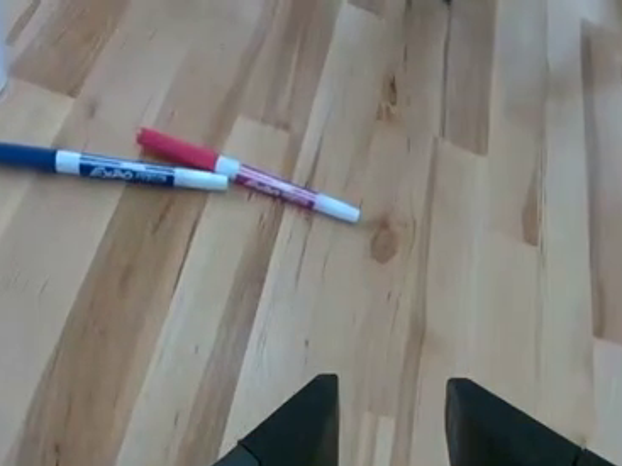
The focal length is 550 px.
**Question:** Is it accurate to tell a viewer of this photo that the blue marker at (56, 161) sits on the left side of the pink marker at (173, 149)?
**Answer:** yes

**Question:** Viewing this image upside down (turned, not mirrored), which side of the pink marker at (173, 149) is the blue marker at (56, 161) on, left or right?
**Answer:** right

